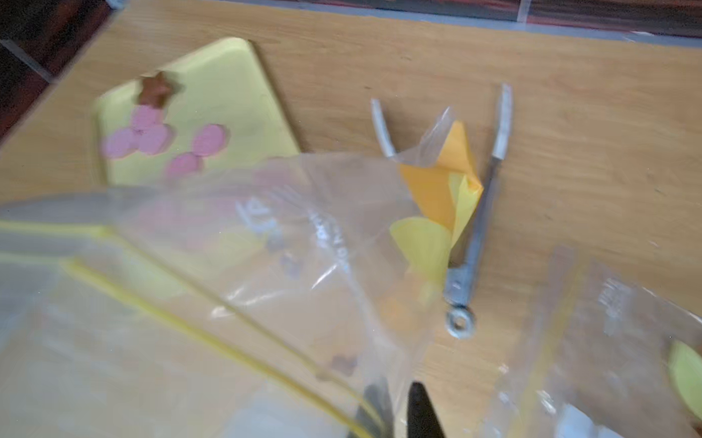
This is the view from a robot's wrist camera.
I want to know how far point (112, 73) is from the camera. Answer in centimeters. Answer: about 52.3 centimeters
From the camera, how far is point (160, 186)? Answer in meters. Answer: about 0.412 meters
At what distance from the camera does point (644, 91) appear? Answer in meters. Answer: about 0.335 meters
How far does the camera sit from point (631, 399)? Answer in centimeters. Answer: about 23.3 centimeters
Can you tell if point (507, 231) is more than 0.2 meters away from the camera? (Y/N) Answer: Y
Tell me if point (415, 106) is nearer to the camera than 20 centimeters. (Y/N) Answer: N
